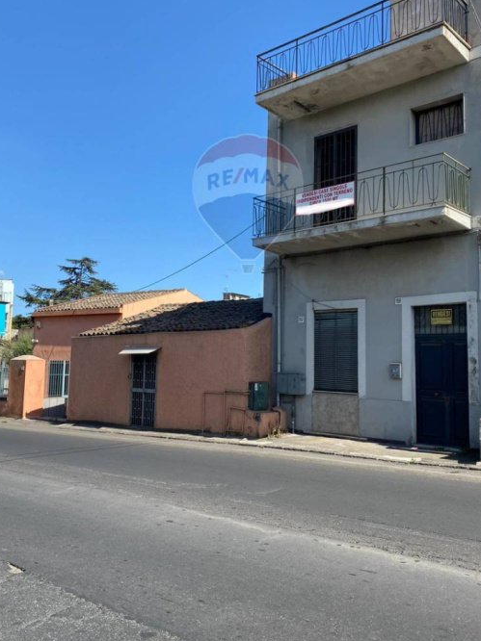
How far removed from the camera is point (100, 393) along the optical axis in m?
18.8

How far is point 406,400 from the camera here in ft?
41.7

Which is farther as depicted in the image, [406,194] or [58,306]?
[58,306]

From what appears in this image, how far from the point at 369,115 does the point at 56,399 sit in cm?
1640

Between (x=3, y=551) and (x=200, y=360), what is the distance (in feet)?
35.3

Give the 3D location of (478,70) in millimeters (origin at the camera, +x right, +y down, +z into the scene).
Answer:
(5136, -5396, 12218)

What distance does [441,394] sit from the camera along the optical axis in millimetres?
12398

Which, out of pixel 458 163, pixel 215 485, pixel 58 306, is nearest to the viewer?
pixel 215 485

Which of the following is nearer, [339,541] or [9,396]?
[339,541]

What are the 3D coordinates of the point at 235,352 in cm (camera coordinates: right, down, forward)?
(-13, 84, 1504)

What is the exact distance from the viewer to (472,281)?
11.9 meters

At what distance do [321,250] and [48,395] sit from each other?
46.3 ft

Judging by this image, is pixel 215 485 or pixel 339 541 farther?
pixel 215 485

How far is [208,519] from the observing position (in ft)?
20.5

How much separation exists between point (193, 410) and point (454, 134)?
953 cm

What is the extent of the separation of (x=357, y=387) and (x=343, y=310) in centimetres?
192

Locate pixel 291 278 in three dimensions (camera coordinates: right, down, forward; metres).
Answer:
(1.37, -1.13, 15.39)

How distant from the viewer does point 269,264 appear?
624 inches

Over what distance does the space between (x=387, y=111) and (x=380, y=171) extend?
4.92 feet

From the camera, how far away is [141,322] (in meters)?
19.5

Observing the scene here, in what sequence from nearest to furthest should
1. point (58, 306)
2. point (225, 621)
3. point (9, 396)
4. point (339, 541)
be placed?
point (225, 621) → point (339, 541) → point (9, 396) → point (58, 306)

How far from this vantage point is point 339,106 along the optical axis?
1463 centimetres

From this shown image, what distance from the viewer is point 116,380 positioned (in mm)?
18402
